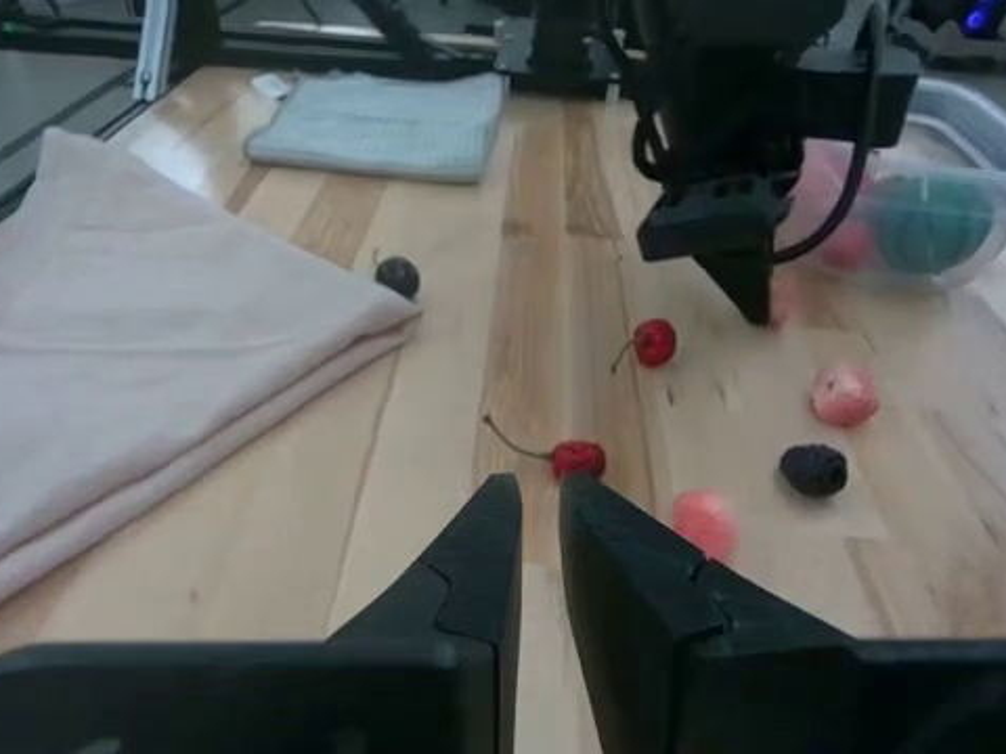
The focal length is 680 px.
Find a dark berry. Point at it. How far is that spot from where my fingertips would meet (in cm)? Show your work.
Where the fingertips would meet: at (541, 496), depth ≈ 10.9 cm
Dark berry: at (814, 463), depth ≈ 28.3 cm
Ahead = object depth − fingertip depth = 28.3 − 10.9 = 17.4 cm
Right of the fingertips ≈ 13.1 cm
Down from the fingertips ≈ 1.6 cm
Total distance = √(ahead² + right² + down²) = √(17.4² + 13.1² + 1.6²) = 21.8 cm
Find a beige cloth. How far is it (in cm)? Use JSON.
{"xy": [143, 327], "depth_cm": 34.4}
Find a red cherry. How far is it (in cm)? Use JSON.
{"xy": [654, 334], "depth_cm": 34.6}
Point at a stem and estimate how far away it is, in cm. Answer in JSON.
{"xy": [487, 419], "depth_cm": 31.3}
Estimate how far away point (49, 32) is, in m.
0.682
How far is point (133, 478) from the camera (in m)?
0.264
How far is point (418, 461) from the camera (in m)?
0.292
